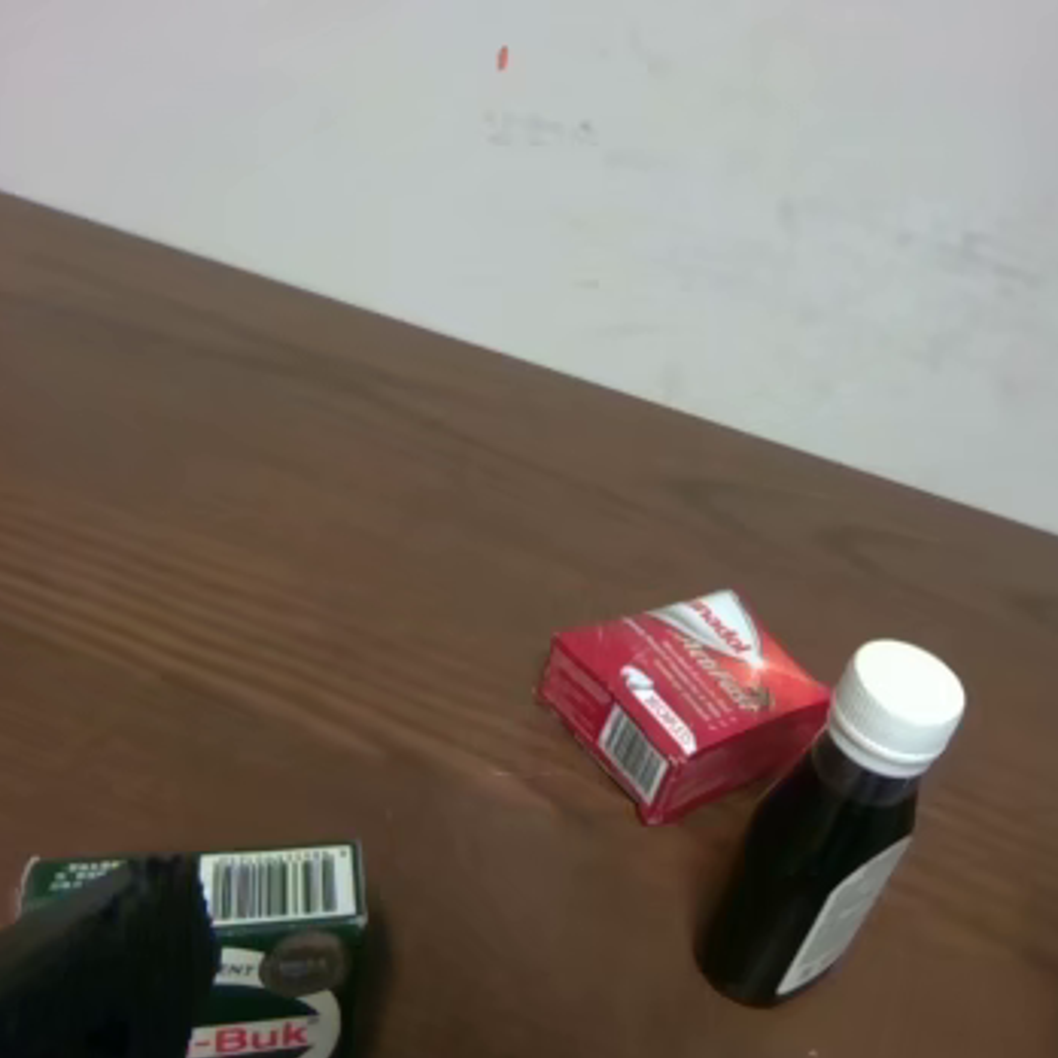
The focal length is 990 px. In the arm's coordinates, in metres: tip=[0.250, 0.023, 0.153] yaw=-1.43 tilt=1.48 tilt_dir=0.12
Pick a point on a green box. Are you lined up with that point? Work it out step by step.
Green box: pixel (269, 931)
Where the gripper would land if lowered vertically: below the picture
Offset right in the picture ≈ -0.048 m
Offset up in the picture ≈ 0.066 m
Picture right, in the arm's axes = (cos(yaw), sin(yaw)) = (cos(-1.43), sin(-1.43)) = (0.140, -0.990)
Picture up, in the arm's axes = (-sin(yaw), cos(yaw)) = (0.990, 0.140)
Move = offset right * picture right + offset up * picture up = -0.048 * (0.140, -0.990) + 0.066 * (0.990, 0.140) = (0.059, 0.057) m
New position = tip + move = (0.250, 0.023) + (0.059, 0.057) = (0.309, 0.080) m
Distance to move = sqrt(0.059^2 + 0.057^2) = 0.082 m
Lined up (within 0.02 m)? 0.082 >= 0.02, so no
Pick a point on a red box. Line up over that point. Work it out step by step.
Red box: pixel (679, 706)
Where the gripper would land if lowered vertically: below the picture
Offset right in the picture ≈ 0.047 m
Offset up in the picture ≈ 0.190 m
Picture right, in the arm's axes = (cos(yaw), sin(yaw)) = (cos(-1.43), sin(-1.43)) = (0.140, -0.990)
Picture up, in the arm's axes = (-sin(yaw), cos(yaw)) = (0.990, 0.140)
Move = offset right * picture right + offset up * picture up = 0.047 * (0.140, -0.990) + 0.190 * (0.990, 0.140) = (0.195, -0.020) m
New position = tip + move = (0.250, 0.023) + (0.195, -0.020) = (0.445, 0.003) m
Distance to move = sqrt(0.195^2 + (-0.020)^2) = 0.196 m
Lined up before moving (within 0.02 m)? 0.196 >= 0.02, so no
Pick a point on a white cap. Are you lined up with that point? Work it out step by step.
White cap: pixel (898, 703)
Where the gripper would land if lowered vertically: below the picture
Offset right in the picture ≈ 0.080 m
Offset up in the picture ≈ 0.123 m
Picture right, in the arm's axes = (cos(yaw), sin(yaw)) = (cos(-1.43), sin(-1.43)) = (0.140, -0.990)
Picture up, in the arm's axes = (-sin(yaw), cos(yaw)) = (0.990, 0.140)
Move = offset right * picture right + offset up * picture up = 0.080 * (0.140, -0.990) + 0.123 * (0.990, 0.140) = (0.133, -0.062) m
New position = tip + move = (0.250, 0.023) + (0.133, -0.062) = (0.383, -0.039) m
Distance to move = sqrt(0.133^2 + (-0.062)^2) = 0.147 m
Lined up (within 0.02 m)? 0.147 >= 0.02, so no
